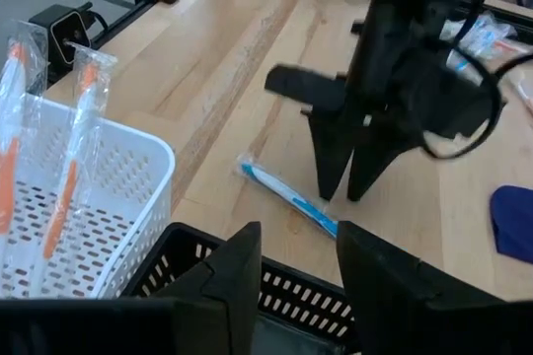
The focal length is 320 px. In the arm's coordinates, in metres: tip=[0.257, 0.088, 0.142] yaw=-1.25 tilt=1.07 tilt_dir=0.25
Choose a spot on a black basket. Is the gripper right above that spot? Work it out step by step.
Black basket: at (275, 286)
Spot straight below the gripper: (255, 338)
Gap right in the image: about 0.009 m
Gap up in the image: about 0.024 m
Image right, in the arm's axes = (cos(yaw), sin(yaw)) = (cos(-1.25), sin(-1.25)) = (0.315, -0.949)
Image up, in the arm's axes = (-sin(yaw), cos(yaw)) = (0.949, 0.315)
Move = gap right * image right + gap up * image up = 0.009 * (0.315, -0.949) + 0.024 * (0.949, 0.315) = (0.026, -0.001) m
New position = tip + move = (0.257, 0.088) + (0.026, -0.001) = (0.283, 0.087) m
Length of the move = sqrt(0.026^2 + (-0.001)^2) = 0.026 m
Lined up (within 0.02 m)? 0.026 >= 0.02, so no
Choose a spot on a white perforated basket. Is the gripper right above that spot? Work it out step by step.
White perforated basket: at (137, 197)
Spot straight below the gripper: (255, 338)
Gap right in the image: about -0.097 m
Gap up in the image: about 0.092 m
Image right, in the arm's axes = (cos(yaw), sin(yaw)) = (cos(-1.25), sin(-1.25)) = (0.315, -0.949)
Image up, in the arm's axes = (-sin(yaw), cos(yaw)) = (0.949, 0.315)
Move = gap right * image right + gap up * image up = -0.097 * (0.315, -0.949) + 0.092 * (0.949, 0.315) = (0.057, 0.121) m
New position = tip + move = (0.257, 0.088) + (0.057, 0.121) = (0.314, 0.209) m
Length of the move = sqrt(0.057^2 + 0.121^2) = 0.134 m
Lined up (within 0.02 m)? 0.134 >= 0.02, so no
